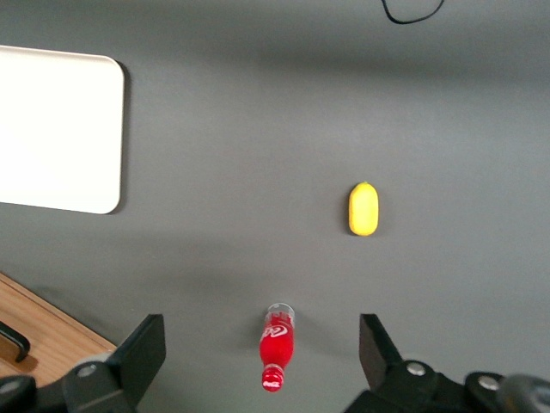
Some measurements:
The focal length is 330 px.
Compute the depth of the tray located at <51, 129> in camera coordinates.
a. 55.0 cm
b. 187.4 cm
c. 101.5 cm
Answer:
a. 55.0 cm
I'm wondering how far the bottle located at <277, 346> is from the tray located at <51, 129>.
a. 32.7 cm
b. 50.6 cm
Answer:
b. 50.6 cm
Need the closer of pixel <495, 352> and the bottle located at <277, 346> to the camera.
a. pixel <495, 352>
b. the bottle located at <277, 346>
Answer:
b. the bottle located at <277, 346>
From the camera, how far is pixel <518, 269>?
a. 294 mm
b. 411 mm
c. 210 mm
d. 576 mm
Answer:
d. 576 mm
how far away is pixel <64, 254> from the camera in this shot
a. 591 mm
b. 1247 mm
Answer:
a. 591 mm
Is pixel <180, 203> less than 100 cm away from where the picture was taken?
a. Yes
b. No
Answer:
a. Yes
